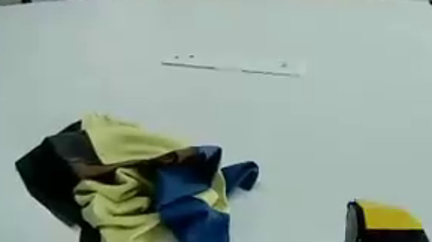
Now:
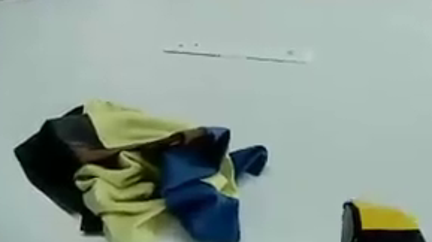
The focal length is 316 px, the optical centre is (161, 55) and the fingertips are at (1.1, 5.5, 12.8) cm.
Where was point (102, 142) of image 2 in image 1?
[100, 158]
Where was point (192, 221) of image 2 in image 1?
[185, 235]
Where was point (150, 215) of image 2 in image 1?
[145, 229]
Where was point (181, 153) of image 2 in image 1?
[175, 170]
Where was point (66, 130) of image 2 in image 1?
[64, 147]
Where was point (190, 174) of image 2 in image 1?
[183, 190]
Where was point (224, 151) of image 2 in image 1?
[216, 168]
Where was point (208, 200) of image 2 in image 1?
[200, 216]
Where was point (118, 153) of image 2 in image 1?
[115, 169]
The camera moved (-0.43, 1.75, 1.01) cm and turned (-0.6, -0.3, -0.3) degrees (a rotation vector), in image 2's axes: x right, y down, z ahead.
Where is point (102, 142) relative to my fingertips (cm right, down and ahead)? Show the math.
In image 1: (100, 158)
Lens distortion: too large to triangulate
Depth by eye ~ 33.6 cm
Right of the camera ~ -6.5 cm
Down from the camera ~ 9.7 cm
From the fingertips = (right, down, depth) - fingertips = (-6.5, 9.7, 33.6) - (1.1, 5.5, 12.8) = (-7.6, 4.2, 20.8) cm
If I closed now, would that point be between the fingertips? no
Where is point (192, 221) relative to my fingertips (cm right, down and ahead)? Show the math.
In image 1: (185, 235)
Lens distortion: too large to triangulate
Depth by eye ~ 25.2 cm
Right of the camera ~ 2.7 cm
Down from the camera ~ 14.8 cm
From the fingertips = (right, down, depth) - fingertips = (2.7, 14.8, 25.2) - (1.1, 5.5, 12.8) = (1.6, 9.3, 12.4) cm
If I closed now, would that point be between the fingertips? no
